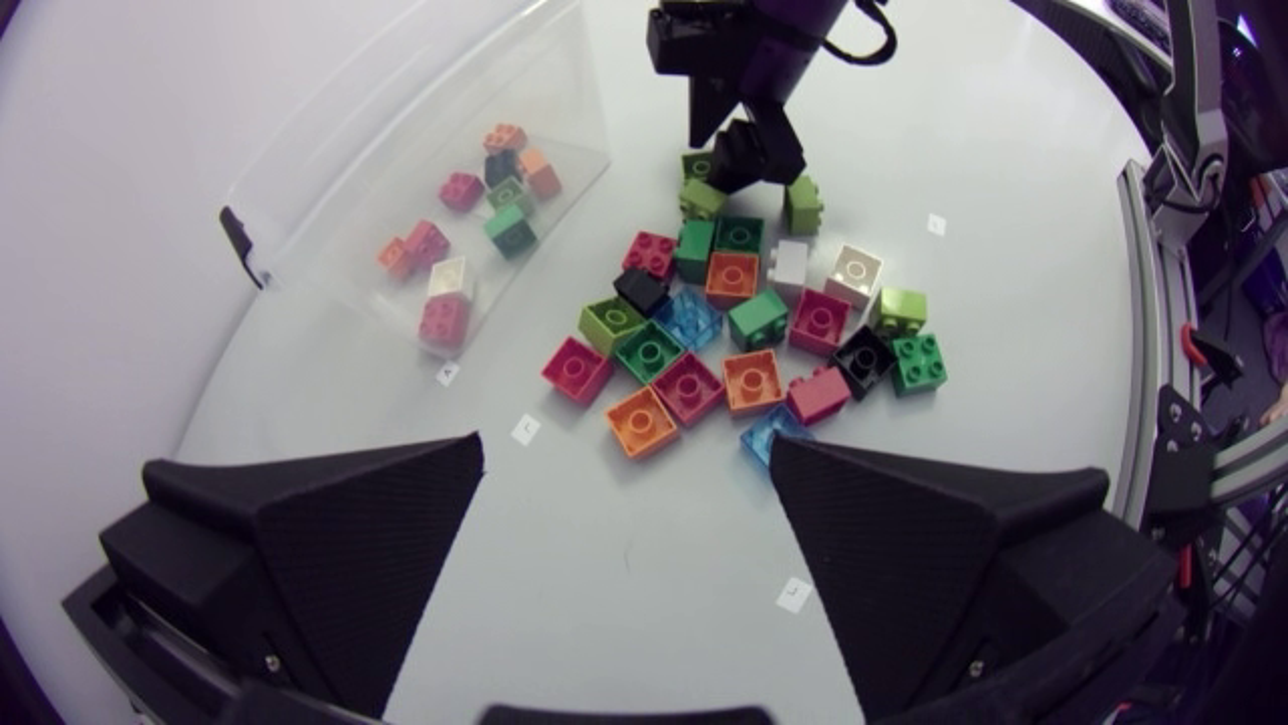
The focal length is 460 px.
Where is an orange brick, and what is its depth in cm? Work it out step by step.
Pixel: (640, 423)
Edge pixels: (619, 438), (665, 409)
Apparent size = √((665 − 619)² + (438 − 409)²) = 54 px
Physical size ≈ 3.2 cm
Distance from the camera = focal length × physical size / apparent size = 460 × 3.2 / 54 = 27.3 cm
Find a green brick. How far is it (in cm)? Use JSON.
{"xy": [757, 319], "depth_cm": 25.8}
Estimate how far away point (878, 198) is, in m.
0.310
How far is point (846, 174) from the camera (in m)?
0.327
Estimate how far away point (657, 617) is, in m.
0.225
